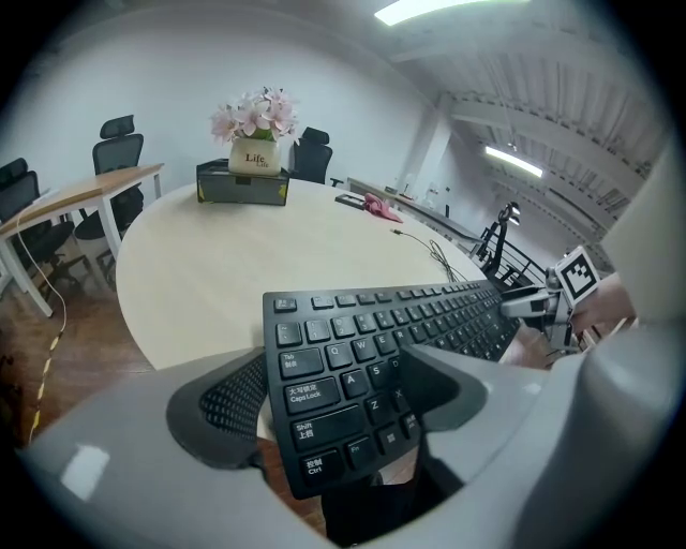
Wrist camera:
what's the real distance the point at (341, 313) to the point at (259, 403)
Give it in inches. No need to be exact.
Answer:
3
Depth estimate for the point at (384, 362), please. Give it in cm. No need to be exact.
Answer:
9
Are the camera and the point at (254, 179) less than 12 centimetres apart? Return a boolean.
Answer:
False
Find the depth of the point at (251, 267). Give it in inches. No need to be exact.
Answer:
7
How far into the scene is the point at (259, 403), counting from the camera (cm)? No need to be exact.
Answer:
7
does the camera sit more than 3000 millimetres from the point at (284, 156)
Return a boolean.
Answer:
False
